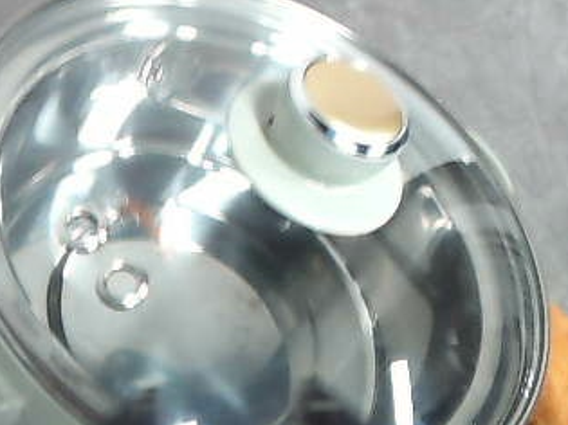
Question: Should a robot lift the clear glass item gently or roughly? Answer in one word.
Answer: Gently

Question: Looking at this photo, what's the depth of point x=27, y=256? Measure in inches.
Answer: 15.9

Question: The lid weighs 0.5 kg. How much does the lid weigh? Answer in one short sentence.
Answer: The lid weighs 0.5 kg.

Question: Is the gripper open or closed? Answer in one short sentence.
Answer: I can't tell, because the gripper's jaws can't be clearly seen in the photo.

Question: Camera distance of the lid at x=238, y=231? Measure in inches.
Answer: 17.6

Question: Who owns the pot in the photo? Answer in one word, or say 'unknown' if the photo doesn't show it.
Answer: Unknown

